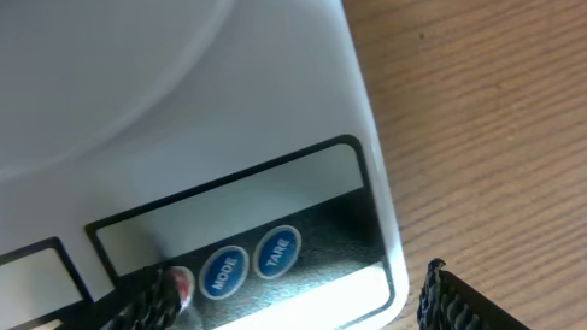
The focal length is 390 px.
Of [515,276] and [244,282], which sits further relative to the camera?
[515,276]

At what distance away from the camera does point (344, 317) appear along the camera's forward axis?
0.369 feet

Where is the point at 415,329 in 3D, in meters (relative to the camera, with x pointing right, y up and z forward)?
(0.042, -0.057, 0.136)

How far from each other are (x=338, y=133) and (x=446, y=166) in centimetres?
5.2

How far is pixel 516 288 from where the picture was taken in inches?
5.64

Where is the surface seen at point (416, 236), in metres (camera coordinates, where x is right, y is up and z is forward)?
(0.041, -0.024, 0.131)

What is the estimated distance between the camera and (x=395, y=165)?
0.125 metres

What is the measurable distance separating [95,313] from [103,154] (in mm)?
33

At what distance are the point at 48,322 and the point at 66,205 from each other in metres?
0.029

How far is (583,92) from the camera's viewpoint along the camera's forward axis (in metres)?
0.137

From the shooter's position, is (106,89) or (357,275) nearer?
(106,89)

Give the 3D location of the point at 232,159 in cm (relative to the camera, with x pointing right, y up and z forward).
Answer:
(-1.4, 0.1, 9.3)

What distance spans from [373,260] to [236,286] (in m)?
0.038

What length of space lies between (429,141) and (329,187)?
4.6 cm

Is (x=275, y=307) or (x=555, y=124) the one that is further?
(x=555, y=124)

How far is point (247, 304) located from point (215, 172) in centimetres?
3.7

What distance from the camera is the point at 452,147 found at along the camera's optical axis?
0.423ft

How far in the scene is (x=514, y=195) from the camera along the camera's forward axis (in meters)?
0.137

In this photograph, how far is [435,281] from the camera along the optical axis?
0.092m

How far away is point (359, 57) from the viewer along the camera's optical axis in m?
0.117

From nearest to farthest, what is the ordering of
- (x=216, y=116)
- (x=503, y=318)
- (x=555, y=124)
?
(x=503, y=318)
(x=216, y=116)
(x=555, y=124)

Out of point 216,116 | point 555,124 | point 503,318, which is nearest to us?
point 503,318

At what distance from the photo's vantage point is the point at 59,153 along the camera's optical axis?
77 mm
